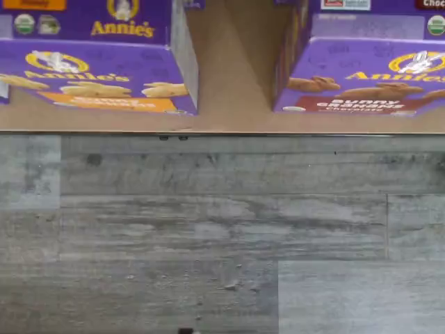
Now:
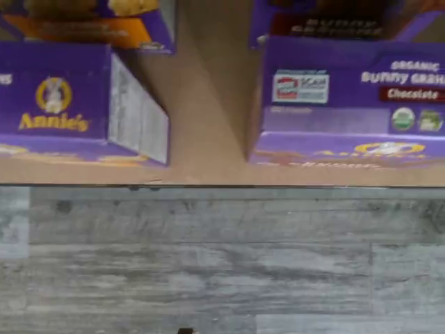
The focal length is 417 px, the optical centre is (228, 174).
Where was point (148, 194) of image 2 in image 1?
[175, 147]
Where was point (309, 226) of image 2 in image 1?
[327, 178]
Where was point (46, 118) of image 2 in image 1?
[116, 25]
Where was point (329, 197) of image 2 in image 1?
[348, 150]
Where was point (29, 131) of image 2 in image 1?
[100, 37]
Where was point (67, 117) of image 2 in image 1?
[135, 25]
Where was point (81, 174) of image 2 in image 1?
[115, 121]
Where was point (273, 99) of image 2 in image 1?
[321, 7]
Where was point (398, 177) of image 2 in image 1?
[415, 124]
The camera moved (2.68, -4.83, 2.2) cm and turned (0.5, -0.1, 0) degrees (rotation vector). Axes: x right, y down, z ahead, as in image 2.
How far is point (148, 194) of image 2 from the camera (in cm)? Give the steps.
Match in image 1: (175, 147)
Lens distortion: small
With the camera's turn undone = (175, 147) rotated by (-0.5, 0.1, 0) degrees = (176, 151)
Parallax in y = 151 - 194 = -43 px
Pixels from centre = 151 - 174 = -23 px
Depth = (focal length × move down - pixels from centre × move ahead) / parallax = (417 × (-4.83) - (-23) × 2.2) / (-43) = (-2014.11 - (-50.6)) / (-43) = -1963.51 / (-43) = 45.7 cm
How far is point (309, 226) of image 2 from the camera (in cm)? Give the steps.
Match in image 1: (327, 178)
Lens distortion: small
With the camera's turn undone = (327, 178) rotated by (-0.5, 0.1, 0) degrees = (328, 182)
Parallax in y = 182 - 226 = -44 px
Pixels from centre = 182 - 174 = 8 px
Depth = (focal length × move down - pixels from centre × move ahead) / parallax = (417 × (-4.83) - 8 × 2.2) / (-44) = (-2014.11 - 17.6) / (-44) = -2031.71 / (-44) = 46.2 cm
